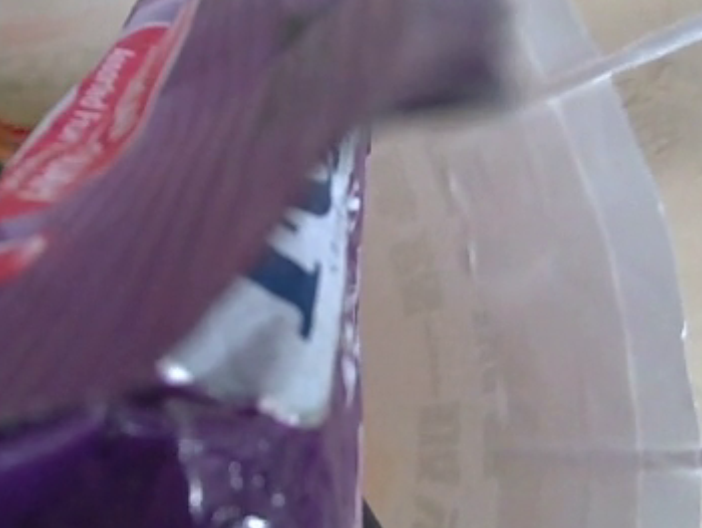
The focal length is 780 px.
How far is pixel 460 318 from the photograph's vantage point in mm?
208

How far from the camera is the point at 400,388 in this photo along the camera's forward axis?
0.740 feet

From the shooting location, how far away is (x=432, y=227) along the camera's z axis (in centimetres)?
20.9

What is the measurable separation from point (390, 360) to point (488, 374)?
0.04 meters

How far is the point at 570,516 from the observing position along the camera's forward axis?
0.577ft

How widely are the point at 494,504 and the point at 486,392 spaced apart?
0.03m

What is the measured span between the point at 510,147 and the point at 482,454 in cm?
7.6

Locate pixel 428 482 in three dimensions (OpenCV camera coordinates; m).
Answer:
(0.020, 0.057, 0.211)

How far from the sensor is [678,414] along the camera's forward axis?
171 millimetres

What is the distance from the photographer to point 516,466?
0.630 ft

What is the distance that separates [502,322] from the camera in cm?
19.9

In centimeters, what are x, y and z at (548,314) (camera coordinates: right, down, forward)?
(4.6, 1.2, 19.0)

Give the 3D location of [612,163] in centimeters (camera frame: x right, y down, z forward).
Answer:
(5.5, -2.1, 17.2)

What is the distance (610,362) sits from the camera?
0.592 ft

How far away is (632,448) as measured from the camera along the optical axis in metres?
0.17

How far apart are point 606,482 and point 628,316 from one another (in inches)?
1.41

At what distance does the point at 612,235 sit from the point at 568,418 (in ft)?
0.14
